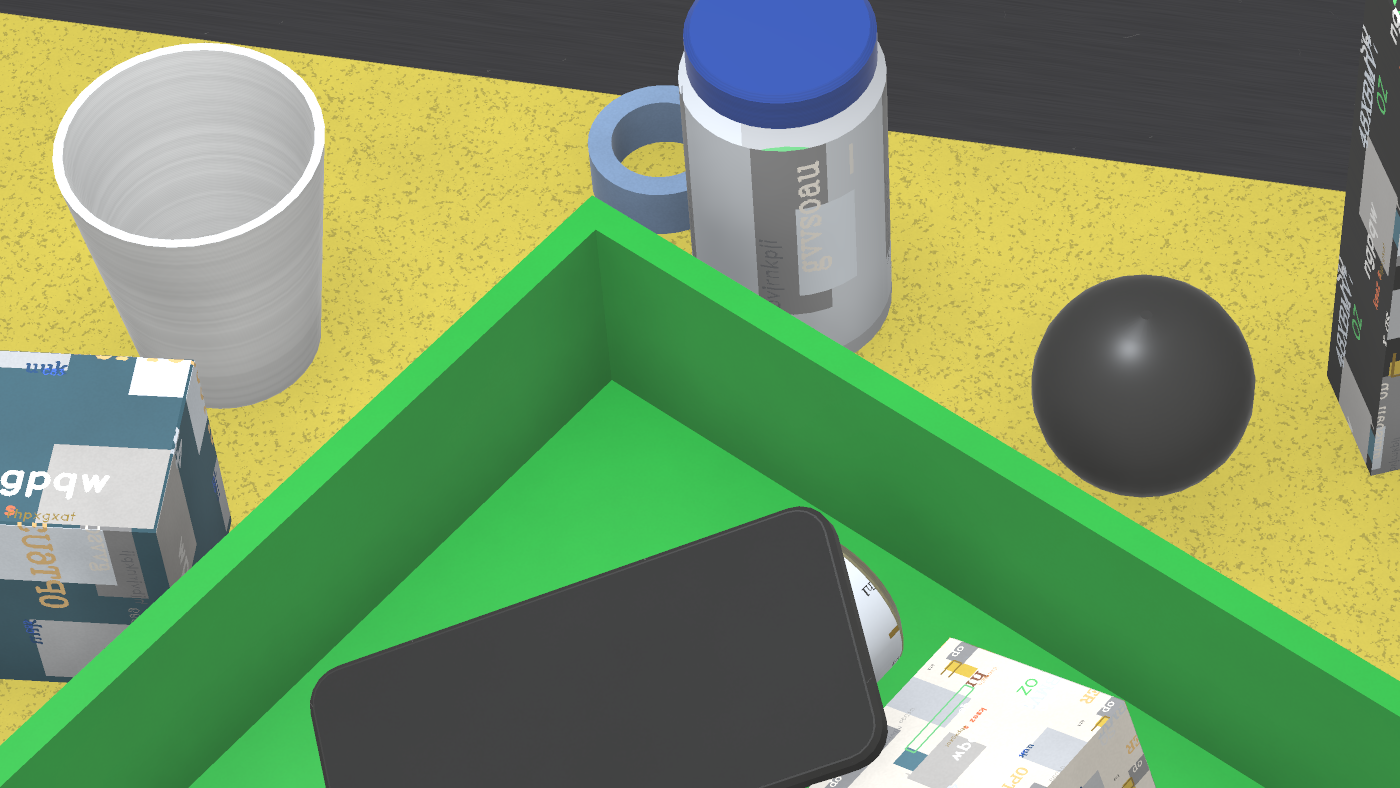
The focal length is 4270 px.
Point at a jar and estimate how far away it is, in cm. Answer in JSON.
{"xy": [791, 156], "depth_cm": 124.4}
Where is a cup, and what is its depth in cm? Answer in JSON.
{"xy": [198, 178], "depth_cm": 133.6}
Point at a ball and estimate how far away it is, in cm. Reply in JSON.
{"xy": [1143, 385], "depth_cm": 124.4}
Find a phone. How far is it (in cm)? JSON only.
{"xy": [628, 679], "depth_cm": 114.9}
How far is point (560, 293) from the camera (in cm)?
127.4
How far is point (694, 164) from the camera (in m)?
1.272
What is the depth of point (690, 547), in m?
1.156
